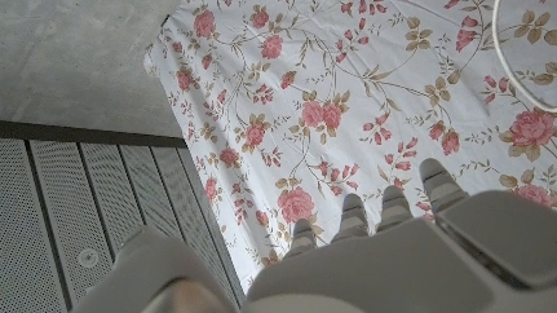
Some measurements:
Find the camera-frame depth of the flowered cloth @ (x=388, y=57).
0.596 meters.
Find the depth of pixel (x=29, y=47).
1.002 meters.
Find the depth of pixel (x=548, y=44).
0.474 meters.
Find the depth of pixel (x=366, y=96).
0.609 meters.
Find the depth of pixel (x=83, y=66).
1.143 meters.
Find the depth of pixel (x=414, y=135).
0.557 meters.
